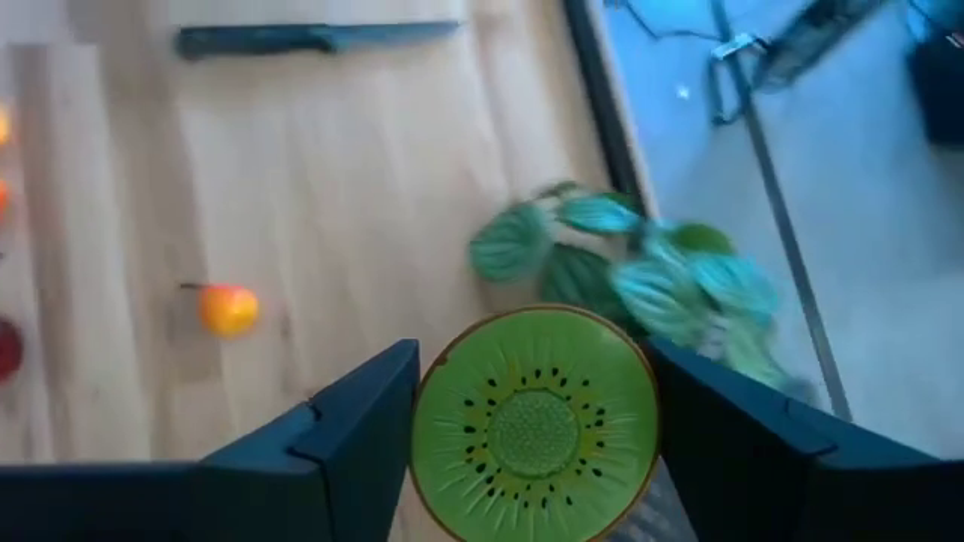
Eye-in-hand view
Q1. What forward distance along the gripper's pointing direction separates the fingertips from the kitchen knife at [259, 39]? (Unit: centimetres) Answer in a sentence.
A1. Looking down the gripper's axis, the fingertips are behind the kitchen knife at [259, 39] by 28.0 cm.

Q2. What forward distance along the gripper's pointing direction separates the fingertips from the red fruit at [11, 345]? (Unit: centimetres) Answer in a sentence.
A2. Looking down the gripper's axis, the fingertips are behind the red fruit at [11, 345] by 12.7 cm.

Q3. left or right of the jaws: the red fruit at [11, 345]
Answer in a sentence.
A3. Relative to the end effector, the red fruit at [11, 345] falls on the left.

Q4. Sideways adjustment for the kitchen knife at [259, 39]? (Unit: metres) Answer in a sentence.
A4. The lateral offset of the kitchen knife at [259, 39] from the gripper fingertips is 0.174 m left.

